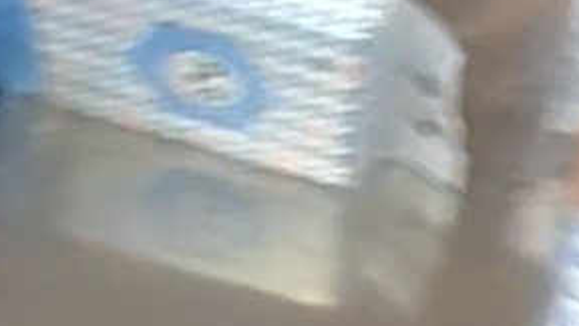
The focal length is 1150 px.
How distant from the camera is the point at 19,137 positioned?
881 mm

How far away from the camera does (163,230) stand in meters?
0.925

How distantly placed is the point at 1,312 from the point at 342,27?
288 mm

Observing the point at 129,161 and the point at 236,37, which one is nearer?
the point at 236,37

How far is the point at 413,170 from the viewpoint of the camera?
2.718 ft

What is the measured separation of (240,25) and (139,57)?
0.096m

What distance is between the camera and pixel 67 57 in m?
0.834

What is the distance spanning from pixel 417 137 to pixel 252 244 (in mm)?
176

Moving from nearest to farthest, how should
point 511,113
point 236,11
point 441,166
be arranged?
1. point 236,11
2. point 441,166
3. point 511,113

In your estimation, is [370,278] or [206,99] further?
[370,278]

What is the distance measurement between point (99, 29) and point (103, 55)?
0.025m

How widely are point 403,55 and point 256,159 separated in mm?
155

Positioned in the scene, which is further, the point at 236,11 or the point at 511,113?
the point at 511,113

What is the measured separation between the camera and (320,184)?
2.749 ft

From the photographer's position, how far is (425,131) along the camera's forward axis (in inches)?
31.98

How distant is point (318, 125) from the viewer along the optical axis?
0.795 meters

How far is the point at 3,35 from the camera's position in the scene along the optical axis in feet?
2.778

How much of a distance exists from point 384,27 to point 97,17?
20.3 centimetres

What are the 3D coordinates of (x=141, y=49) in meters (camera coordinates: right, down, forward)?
(-0.104, -0.080, 0.801)

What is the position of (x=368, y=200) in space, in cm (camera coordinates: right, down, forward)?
(5.9, 2.7, 84.9)

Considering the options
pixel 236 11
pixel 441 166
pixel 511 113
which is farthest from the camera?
pixel 511 113

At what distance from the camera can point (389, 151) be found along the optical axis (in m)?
0.822

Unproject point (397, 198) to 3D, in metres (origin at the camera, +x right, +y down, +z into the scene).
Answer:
(0.079, 0.026, 0.848)
